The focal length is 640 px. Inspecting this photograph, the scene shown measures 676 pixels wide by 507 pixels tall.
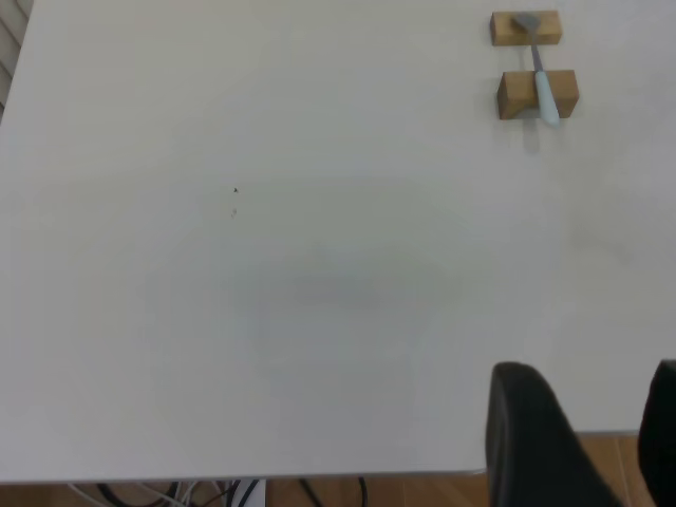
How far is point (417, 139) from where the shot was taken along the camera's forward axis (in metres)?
0.558

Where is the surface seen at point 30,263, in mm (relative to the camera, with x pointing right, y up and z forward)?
(-249, -2, 516)

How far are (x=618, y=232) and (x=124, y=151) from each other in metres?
0.414

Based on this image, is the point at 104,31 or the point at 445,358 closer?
the point at 445,358

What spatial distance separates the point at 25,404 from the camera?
0.466 m

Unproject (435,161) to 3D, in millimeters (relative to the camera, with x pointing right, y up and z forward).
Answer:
(77, 85, 548)

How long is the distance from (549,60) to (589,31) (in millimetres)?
54

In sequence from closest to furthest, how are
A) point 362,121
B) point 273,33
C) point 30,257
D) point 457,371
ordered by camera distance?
point 457,371 < point 30,257 < point 362,121 < point 273,33

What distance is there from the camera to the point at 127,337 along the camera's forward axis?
48.6 centimetres

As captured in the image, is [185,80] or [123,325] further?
[185,80]

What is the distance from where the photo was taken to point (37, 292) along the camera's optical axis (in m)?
0.505

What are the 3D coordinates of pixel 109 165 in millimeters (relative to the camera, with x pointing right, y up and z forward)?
(-201, 82, 556)

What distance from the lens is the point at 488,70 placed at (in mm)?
591

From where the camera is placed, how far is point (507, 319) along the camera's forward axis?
1.584 feet

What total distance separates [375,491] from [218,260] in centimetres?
69.7

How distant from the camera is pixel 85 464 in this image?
446 millimetres

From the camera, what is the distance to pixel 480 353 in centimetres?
47.2

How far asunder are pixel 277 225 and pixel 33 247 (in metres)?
0.195

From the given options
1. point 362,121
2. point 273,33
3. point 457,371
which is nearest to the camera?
point 457,371

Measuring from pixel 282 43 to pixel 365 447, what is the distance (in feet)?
1.245

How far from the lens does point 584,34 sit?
1.987 feet

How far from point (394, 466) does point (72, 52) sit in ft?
1.566
